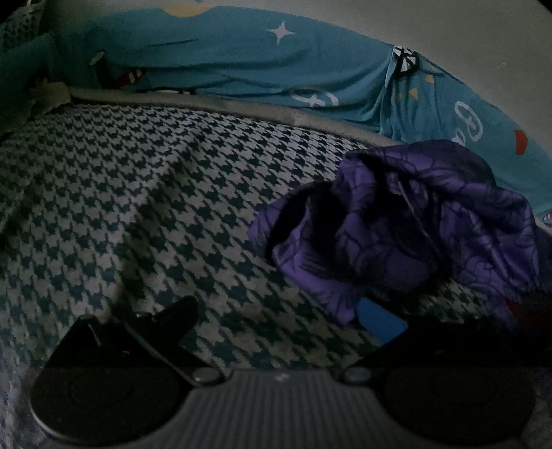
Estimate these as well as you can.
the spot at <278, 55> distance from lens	317 millimetres.
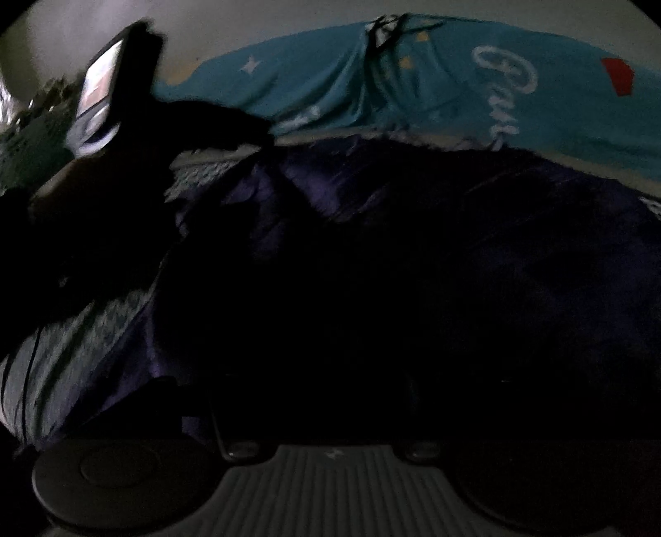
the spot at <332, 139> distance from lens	331 millimetres.
